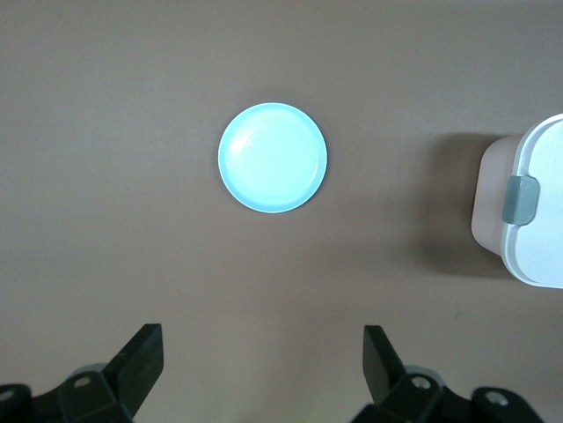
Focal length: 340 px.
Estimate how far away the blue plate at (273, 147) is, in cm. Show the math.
Physical size: about 18.5 cm
Edges: (272, 103), (272, 212)
Size in pixels = 212 - 103 = 109 px
Distance from the camera = focal length * physical size / size in pixels = 340 * 18.5 / 109 = 57.7 cm
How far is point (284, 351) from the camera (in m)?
0.65
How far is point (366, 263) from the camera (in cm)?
62.7
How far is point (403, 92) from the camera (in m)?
0.58
